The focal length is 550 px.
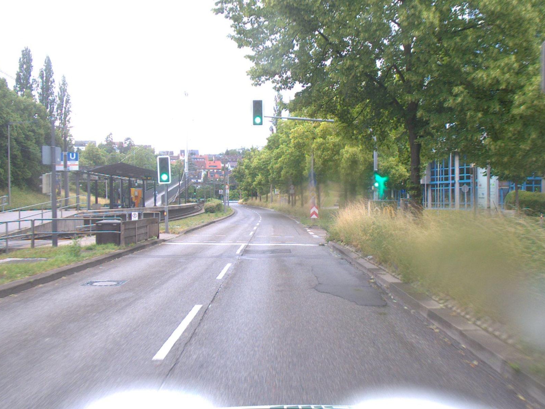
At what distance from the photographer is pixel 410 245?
9542 mm

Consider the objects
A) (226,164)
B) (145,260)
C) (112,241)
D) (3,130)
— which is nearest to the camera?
(145,260)

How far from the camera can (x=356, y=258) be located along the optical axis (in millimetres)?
14862

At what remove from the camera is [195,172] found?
204ft

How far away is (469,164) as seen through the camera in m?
15.6

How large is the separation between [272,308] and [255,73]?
7.28 metres

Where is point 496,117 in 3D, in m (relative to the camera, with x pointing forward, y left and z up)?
(11.60, -4.76, 1.77)

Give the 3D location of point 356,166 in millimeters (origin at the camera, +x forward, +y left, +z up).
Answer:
(36148, -5544, 2417)

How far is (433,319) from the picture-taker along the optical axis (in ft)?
24.5

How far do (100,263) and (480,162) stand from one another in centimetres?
965

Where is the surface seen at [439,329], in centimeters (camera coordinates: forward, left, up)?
(694, -211, -151)

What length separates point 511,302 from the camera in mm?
6213

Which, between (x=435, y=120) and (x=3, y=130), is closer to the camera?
(x=435, y=120)

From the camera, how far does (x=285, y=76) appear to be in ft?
47.3

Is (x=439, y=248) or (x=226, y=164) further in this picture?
(x=226, y=164)

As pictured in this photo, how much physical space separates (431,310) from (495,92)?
6491 millimetres

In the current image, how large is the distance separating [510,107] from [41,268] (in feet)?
34.2

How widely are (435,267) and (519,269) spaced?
179cm

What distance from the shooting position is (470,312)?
6994 millimetres

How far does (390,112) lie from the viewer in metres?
16.0

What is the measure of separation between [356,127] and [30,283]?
1020 cm

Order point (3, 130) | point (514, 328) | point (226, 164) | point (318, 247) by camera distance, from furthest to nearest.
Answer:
point (3, 130) → point (226, 164) → point (318, 247) → point (514, 328)
